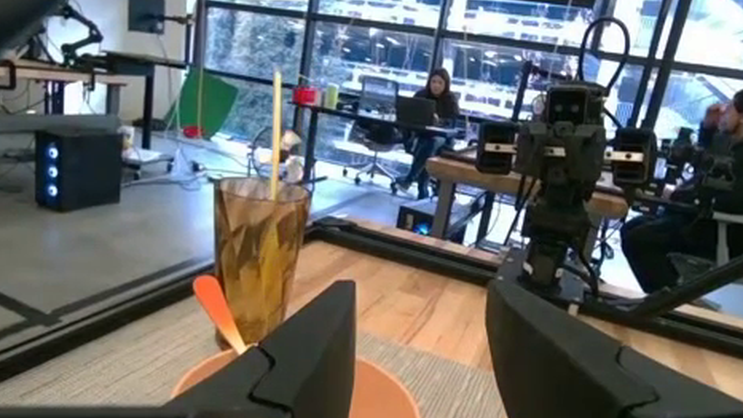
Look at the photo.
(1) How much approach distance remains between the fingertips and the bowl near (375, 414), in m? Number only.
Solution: 0.18
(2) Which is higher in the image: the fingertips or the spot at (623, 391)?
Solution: the fingertips
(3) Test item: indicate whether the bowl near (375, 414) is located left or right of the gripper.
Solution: left
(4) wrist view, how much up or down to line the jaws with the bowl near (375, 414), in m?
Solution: 0.18 down
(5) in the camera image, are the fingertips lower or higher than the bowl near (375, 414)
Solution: higher
